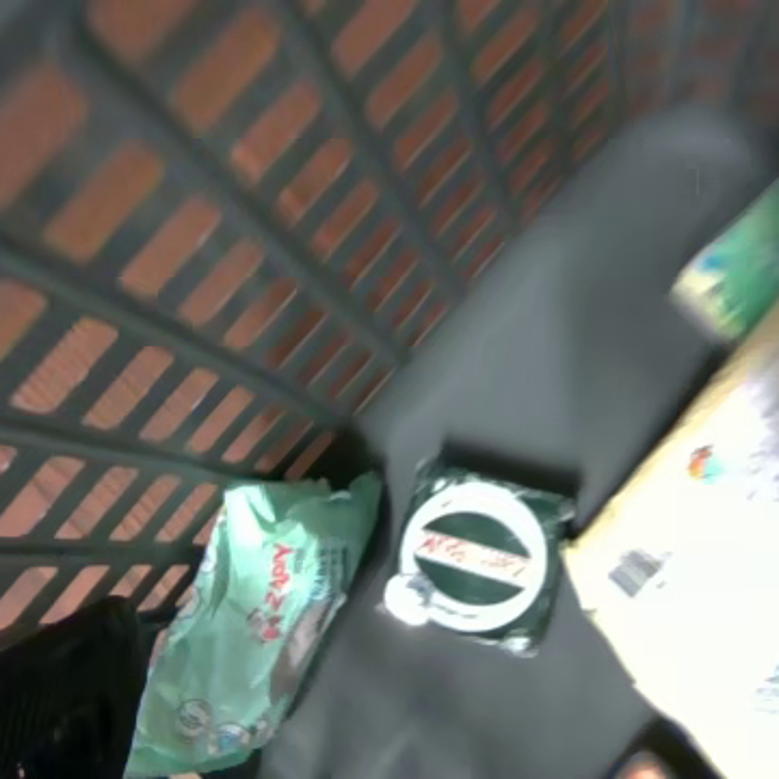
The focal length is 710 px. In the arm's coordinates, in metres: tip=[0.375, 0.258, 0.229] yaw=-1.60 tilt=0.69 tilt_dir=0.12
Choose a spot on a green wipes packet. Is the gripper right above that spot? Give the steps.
Green wipes packet: at (293, 529)
Spot straight below the gripper: (525, 584)
Error right in the picture ≈ -0.082 m
Error up in the picture ≈ 0.020 m
Picture right, in the arm's axes = (cos(yaw), sin(yaw)) = (cos(-1.60), sin(-1.60)) = (-0.029, -1.000)
Picture up, in the arm's axes = (-sin(yaw), cos(yaw)) = (1.000, -0.029)
Move = error right * picture right + error up * picture up = -0.082 * (-0.029, -1.000) + 0.020 * (1.000, -0.029) = (0.022, 0.081) m
New position = tip + move = (0.375, 0.258) + (0.022, 0.081) = (0.397, 0.339) m
Distance to move = sqrt(0.022^2 + 0.081^2) = 0.084 m
Lined up (within 0.02 m)? 0.084 >= 0.02, so no
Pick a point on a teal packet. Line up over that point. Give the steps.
Teal packet: at (736, 278)
Spot straight below the gripper: (525, 584)
Error right in the picture ≈ 0.084 m
Error up in the picture ≈ 0.118 m
Picture right, in the arm's axes = (cos(yaw), sin(yaw)) = (cos(-1.60), sin(-1.60)) = (-0.029, -1.000)
Picture up, in the arm's axes = (-sin(yaw), cos(yaw)) = (1.000, -0.029)
Move = error right * picture right + error up * picture up = 0.084 * (-0.029, -1.000) + 0.118 * (1.000, -0.029) = (0.116, -0.087) m
New position = tip + move = (0.375, 0.258) + (0.116, -0.087) = (0.491, 0.171) m
Distance to move = sqrt(0.116^2 + (-0.087)^2) = 0.145 m
Lined up to begin with (within 0.02 m)? 0.145 >= 0.02, so no
